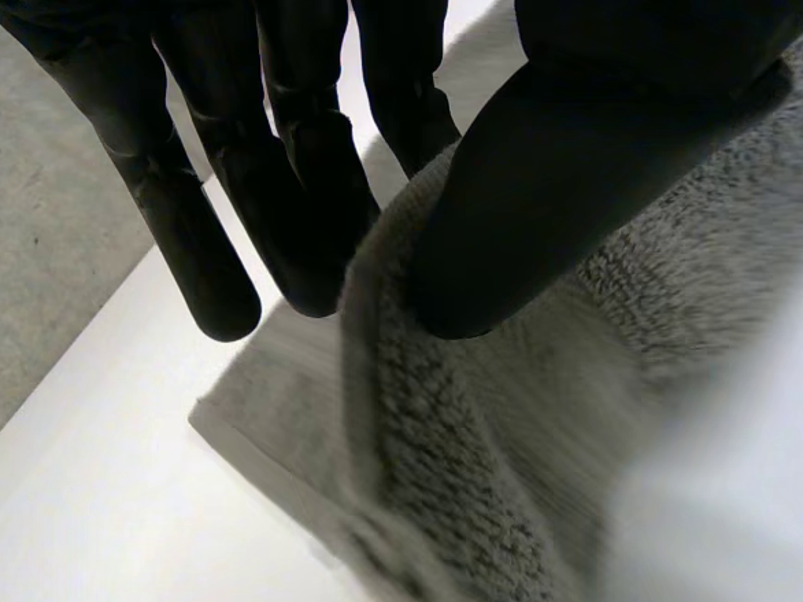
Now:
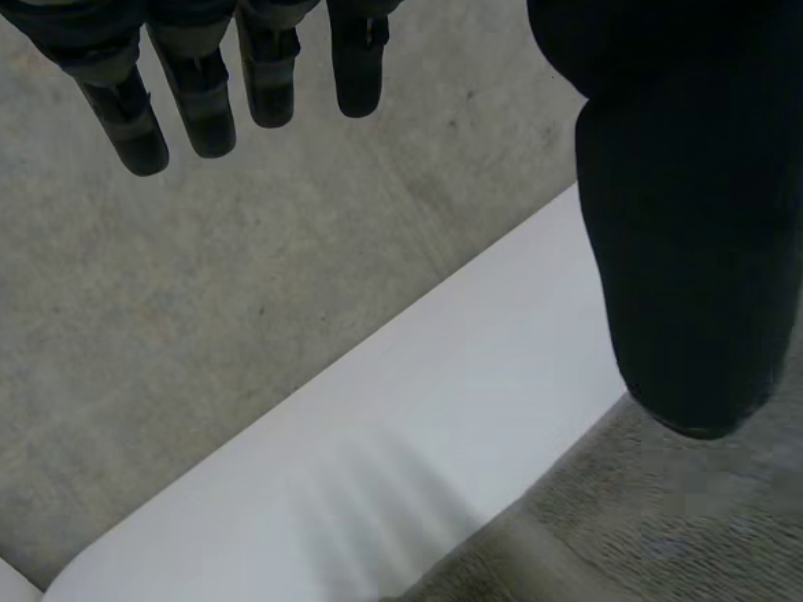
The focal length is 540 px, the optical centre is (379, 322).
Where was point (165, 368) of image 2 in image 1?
out of view
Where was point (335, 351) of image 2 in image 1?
[128, 262]
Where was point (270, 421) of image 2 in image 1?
[83, 341]
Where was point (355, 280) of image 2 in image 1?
[125, 190]
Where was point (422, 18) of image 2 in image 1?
out of view
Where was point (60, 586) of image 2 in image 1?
out of view
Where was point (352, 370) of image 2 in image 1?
[147, 273]
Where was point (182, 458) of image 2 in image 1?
[5, 401]
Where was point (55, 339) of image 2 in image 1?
out of view
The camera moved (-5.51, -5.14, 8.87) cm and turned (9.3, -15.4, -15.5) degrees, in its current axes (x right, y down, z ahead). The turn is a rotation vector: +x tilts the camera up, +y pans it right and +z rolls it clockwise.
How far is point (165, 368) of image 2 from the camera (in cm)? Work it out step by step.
In image 1: out of view, so can't triangulate
Depth ≈ 57.3 cm
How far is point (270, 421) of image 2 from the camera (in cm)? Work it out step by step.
In image 1: (83, 341)
Lens distortion: small
With the camera's turn undone = (83, 341) rotated by (-9.3, 15.4, 15.5) degrees = (242, 368)
Disparity in y = 368 − 421 = -53 px
Pixels from centre = 368 − 322 = 46 px
Depth = (focal length × move down − pixels from centre × move ahead) ÷ disparity = (540 × (-5.14) − 46 × 8.87) ÷ (-53) = (-2775.6 − 408.02) ÷ (-53) = -3183.62 ÷ (-53) = 60.1 cm
